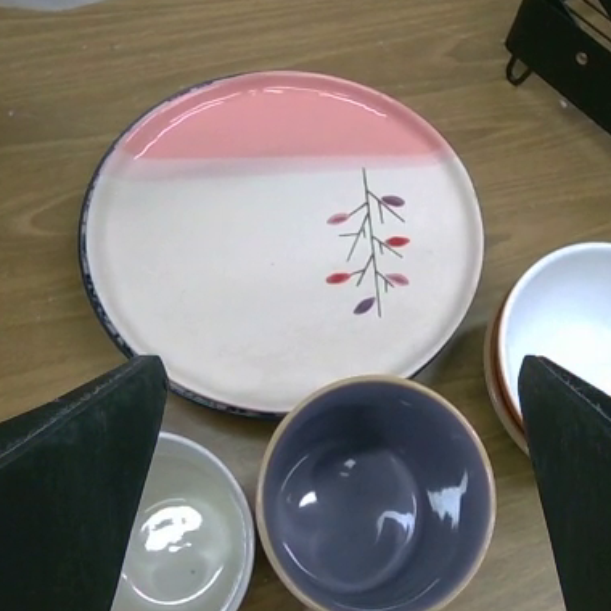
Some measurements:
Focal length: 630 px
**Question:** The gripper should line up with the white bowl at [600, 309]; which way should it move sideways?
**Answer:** right

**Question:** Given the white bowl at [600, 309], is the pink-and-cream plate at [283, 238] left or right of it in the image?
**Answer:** left

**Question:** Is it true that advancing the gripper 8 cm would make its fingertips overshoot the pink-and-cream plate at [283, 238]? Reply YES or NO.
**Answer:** NO

